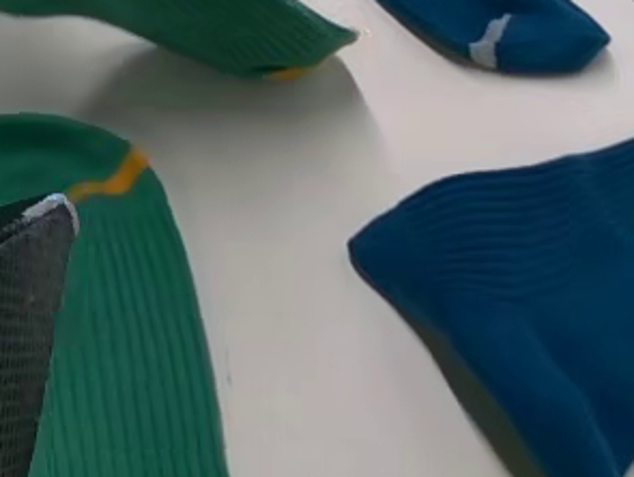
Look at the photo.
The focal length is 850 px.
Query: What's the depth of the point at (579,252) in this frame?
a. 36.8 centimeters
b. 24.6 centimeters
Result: b
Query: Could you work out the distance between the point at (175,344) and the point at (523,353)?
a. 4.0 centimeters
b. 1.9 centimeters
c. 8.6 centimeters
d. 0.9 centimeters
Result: c
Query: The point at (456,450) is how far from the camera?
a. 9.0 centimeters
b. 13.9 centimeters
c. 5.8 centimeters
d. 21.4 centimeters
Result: d
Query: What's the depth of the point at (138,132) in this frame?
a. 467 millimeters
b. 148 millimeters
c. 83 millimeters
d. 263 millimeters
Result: d
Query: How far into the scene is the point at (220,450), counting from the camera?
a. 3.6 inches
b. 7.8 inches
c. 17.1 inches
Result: b
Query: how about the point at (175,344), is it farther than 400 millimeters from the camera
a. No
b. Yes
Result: a
